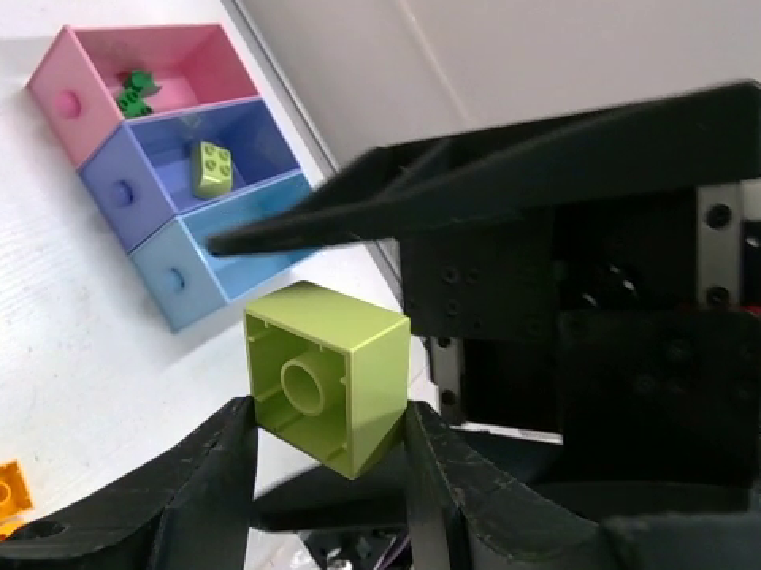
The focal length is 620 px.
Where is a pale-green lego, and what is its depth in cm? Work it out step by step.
Position in the image: (324, 372)
Edge pixels: (246, 352), (406, 406)
Size in the image = √((406 - 246)² + (406 - 352)²) = 169 px
Real size ≈ 3.7 cm
Depth = focal length × real size / size in the image = 620 × 3.7 / 169 = 13.6 cm
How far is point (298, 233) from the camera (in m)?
0.137
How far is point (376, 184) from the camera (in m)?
0.181
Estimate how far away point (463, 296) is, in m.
0.191
